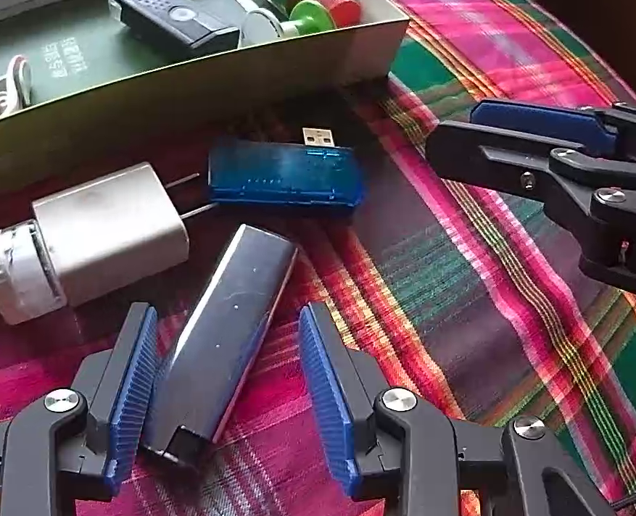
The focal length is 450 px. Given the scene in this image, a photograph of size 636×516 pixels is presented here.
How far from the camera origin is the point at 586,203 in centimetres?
9.2

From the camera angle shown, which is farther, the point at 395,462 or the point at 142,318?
the point at 142,318

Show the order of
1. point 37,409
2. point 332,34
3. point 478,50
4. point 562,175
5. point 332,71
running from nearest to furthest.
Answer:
point 37,409 → point 562,175 → point 332,34 → point 332,71 → point 478,50

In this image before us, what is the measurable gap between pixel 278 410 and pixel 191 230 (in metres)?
0.065

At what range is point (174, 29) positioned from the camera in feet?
0.532

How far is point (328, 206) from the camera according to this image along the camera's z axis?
0.504 ft

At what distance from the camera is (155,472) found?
0.347 ft

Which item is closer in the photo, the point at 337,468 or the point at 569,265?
the point at 337,468

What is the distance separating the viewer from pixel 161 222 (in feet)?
0.400

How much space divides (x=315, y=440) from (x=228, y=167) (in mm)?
90

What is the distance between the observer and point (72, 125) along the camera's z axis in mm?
125

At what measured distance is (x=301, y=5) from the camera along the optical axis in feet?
0.589

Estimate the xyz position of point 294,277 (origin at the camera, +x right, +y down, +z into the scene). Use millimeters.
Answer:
(-7, 7, 146)

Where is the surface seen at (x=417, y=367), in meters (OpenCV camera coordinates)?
(0.033, 0.036, 0.141)

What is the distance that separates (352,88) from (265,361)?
13.8 cm

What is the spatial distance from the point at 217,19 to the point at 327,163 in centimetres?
8.5

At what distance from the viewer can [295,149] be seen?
15.3cm

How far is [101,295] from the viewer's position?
11.8 centimetres

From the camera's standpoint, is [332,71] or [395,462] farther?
[332,71]

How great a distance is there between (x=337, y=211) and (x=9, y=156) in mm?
115

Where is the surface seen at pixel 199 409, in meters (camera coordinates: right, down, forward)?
(-0.029, 0.040, 0.108)

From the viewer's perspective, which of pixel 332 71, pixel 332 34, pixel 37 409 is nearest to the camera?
pixel 37 409

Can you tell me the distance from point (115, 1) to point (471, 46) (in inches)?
8.56
